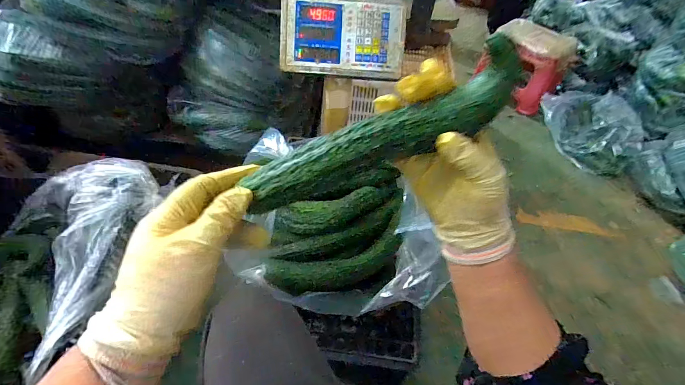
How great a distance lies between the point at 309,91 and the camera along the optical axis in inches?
34.91

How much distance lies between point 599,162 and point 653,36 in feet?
1.798

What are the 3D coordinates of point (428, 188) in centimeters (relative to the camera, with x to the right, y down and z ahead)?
(8.0, -0.4, 30.0)

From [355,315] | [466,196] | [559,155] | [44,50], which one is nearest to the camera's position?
[466,196]

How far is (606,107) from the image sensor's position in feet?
4.037

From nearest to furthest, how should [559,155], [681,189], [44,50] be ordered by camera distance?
[44,50], [681,189], [559,155]

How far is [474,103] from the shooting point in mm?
246

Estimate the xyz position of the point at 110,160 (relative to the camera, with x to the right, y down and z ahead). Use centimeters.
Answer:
(-48.2, -6.6, 66.9)

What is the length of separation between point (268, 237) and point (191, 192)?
276 mm

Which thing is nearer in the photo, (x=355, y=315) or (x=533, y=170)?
(x=355, y=315)

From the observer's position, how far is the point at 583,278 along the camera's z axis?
1.030 m

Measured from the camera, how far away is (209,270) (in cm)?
22.1

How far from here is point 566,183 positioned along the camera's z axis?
4.506ft

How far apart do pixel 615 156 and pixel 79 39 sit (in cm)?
177.4

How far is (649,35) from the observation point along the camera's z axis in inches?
53.70

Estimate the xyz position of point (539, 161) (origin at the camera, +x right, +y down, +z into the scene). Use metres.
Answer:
(0.856, -0.134, 1.401)

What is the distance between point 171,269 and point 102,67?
889 mm

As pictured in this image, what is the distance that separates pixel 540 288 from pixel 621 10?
1493mm

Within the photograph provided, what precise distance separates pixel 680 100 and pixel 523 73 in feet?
1.724

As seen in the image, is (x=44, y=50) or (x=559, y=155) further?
(x=559, y=155)

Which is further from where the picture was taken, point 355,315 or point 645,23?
point 645,23

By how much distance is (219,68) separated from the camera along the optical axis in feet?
2.776

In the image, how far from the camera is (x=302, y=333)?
0.437 metres
